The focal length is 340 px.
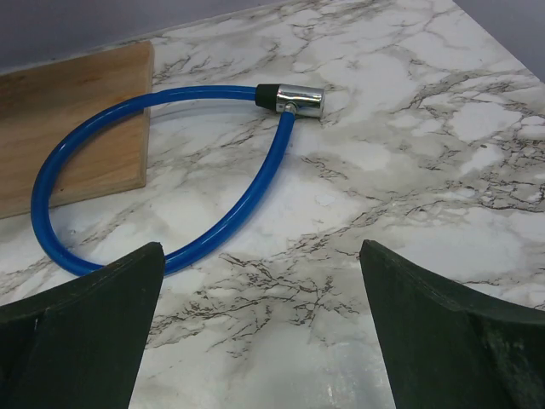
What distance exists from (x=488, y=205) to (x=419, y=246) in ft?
0.197

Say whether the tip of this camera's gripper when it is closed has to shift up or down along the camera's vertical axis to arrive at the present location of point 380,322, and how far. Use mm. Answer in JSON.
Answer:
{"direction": "down", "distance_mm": 24}

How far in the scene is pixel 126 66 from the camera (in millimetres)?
373

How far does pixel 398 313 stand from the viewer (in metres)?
0.106

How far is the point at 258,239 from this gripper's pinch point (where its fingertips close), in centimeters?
8.9

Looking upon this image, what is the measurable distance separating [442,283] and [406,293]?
1.1 centimetres

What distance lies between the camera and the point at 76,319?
0.085 metres

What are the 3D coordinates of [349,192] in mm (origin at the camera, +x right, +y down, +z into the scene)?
(56, -10, 250)

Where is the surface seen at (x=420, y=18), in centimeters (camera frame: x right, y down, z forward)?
(16.4, -21.2, 37.3)

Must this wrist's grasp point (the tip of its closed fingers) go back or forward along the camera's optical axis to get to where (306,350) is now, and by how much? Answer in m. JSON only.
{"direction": "forward", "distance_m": 0.043}

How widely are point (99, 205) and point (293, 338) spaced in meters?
0.192

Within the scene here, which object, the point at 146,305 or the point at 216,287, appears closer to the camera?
the point at 146,305

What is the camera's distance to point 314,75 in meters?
0.338

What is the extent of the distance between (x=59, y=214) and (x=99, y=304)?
0.221 meters

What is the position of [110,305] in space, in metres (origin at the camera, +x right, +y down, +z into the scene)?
(-0.050, 0.030, 0.102)

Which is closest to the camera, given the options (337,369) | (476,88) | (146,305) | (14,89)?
(146,305)

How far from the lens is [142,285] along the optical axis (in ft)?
0.418

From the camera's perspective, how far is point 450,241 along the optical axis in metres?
0.218

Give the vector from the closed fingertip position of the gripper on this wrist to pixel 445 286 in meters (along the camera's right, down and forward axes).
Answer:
(0.053, 0.002, -0.059)

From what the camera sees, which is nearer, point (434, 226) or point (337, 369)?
point (337, 369)

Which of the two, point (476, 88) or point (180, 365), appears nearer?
point (180, 365)

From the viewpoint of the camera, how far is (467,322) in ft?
0.223

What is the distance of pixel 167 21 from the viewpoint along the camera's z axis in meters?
0.436

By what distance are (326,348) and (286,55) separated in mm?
302

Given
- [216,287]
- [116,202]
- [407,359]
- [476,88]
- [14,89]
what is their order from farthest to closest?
[14,89] → [476,88] → [116,202] → [216,287] → [407,359]

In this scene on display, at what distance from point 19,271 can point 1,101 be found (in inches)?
8.98

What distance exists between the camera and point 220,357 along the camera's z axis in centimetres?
19.6
